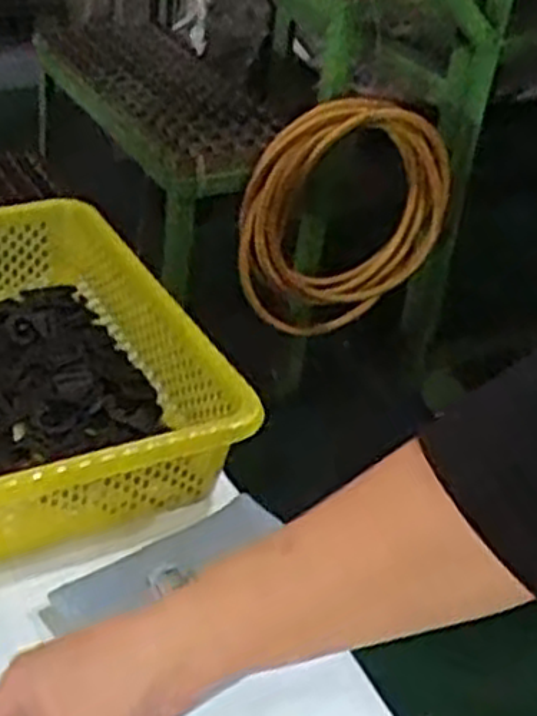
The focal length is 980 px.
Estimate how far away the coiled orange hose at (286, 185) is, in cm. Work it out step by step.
Edge pixels: (329, 100), (328, 333)
Physical size ≈ 37.0 cm
Size in the image = √((329 - 328)² + (333 - 100)²) = 233 px
Distance = focal length × physical size / size in the image = 980 × 37.0 / 233 = 155.6 cm
